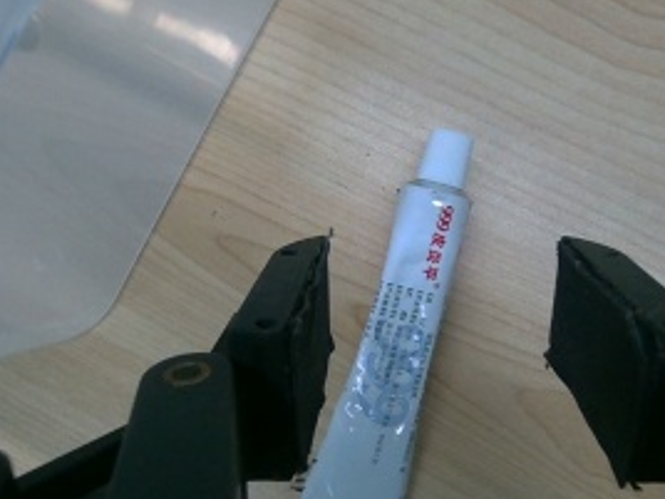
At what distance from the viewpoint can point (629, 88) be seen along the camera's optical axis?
16.4 cm

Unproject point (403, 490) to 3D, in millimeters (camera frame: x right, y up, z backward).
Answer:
(21, -71, -159)

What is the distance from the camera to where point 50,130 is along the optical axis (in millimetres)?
193

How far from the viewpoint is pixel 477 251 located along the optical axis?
17.1 centimetres

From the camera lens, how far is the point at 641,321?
0.071m

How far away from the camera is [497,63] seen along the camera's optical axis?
17.1cm

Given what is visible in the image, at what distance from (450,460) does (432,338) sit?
0.045m

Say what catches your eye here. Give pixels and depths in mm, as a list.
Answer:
- white tube (398, 356): 159 mm

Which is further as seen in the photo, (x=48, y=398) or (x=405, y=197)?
(x=48, y=398)

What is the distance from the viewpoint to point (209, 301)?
0.609 feet

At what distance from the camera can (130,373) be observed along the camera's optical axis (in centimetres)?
18.9

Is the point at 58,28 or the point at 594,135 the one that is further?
the point at 58,28

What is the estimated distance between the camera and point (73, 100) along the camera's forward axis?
0.193m

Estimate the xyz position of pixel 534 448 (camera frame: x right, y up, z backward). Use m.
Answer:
(0.065, -0.064, -0.167)

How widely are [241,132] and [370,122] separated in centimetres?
4.3

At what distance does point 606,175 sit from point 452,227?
5.7cm

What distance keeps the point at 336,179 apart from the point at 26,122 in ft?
0.354
